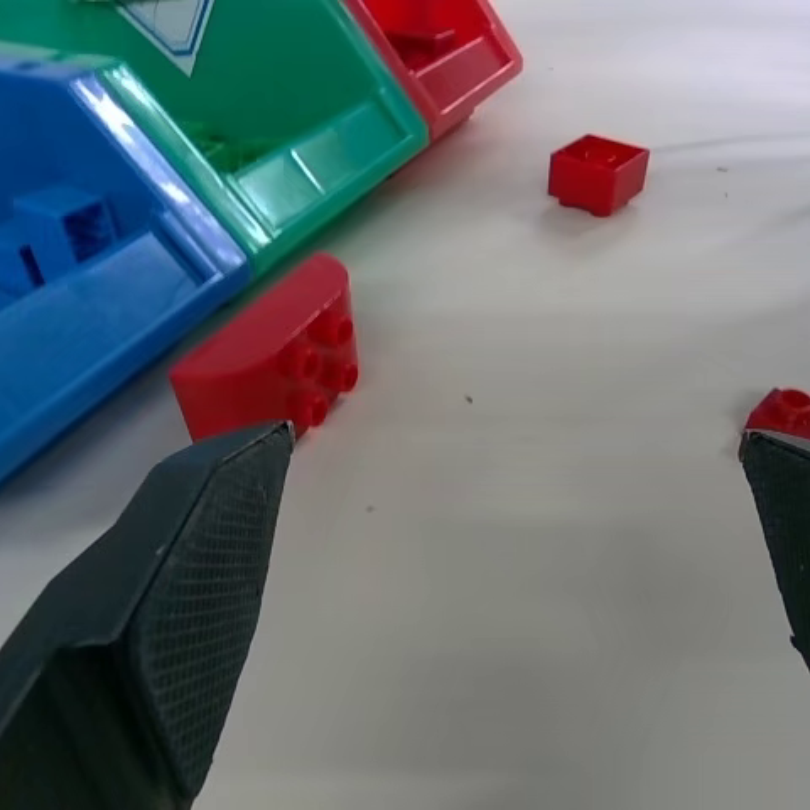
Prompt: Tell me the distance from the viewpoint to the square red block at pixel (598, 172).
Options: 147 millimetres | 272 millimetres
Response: 272 millimetres

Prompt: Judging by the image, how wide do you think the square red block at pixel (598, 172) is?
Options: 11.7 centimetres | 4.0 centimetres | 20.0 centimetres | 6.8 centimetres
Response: 4.0 centimetres

